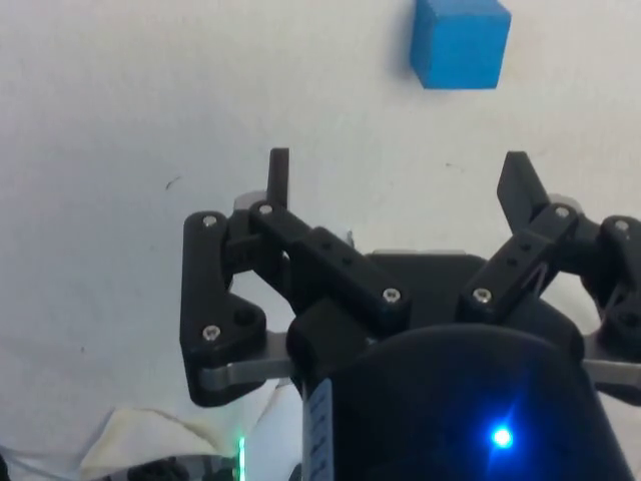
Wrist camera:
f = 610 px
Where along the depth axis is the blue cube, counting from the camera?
0.39 meters.
